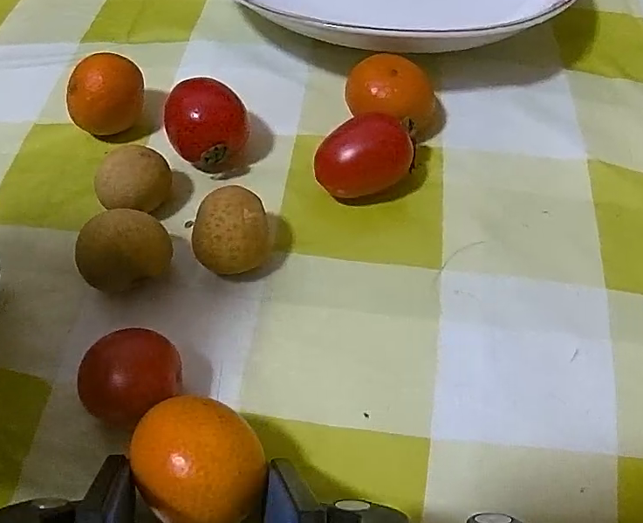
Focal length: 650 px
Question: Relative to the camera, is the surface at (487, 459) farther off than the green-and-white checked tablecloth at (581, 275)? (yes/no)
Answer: no

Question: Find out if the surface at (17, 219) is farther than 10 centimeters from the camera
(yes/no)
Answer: yes

